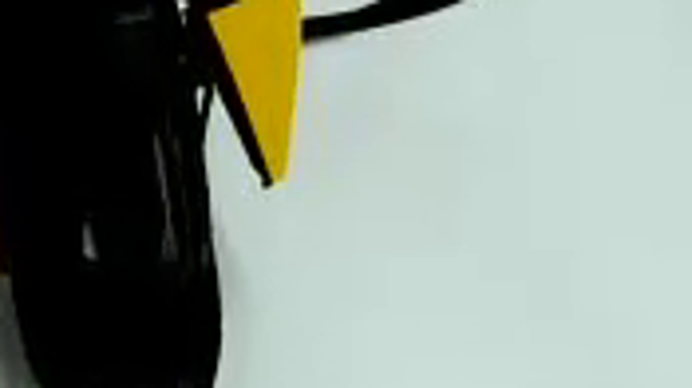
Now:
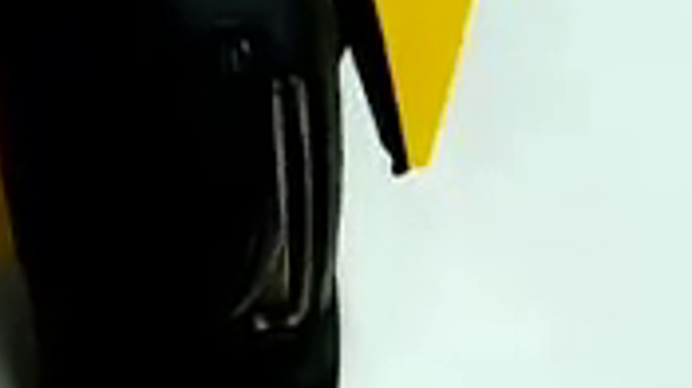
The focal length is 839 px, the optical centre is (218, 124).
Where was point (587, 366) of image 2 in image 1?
[438, 303]
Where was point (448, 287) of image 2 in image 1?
[326, 258]
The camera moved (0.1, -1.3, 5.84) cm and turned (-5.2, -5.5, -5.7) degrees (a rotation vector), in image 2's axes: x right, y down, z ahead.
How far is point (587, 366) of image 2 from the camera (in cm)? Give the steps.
Match in image 1: (438, 303)
Lens distortion: too large to triangulate
Depth ~ 14.8 cm
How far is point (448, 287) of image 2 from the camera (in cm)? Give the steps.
Match in image 1: (326, 258)
Lens distortion: too large to triangulate
Depth ~ 16.3 cm
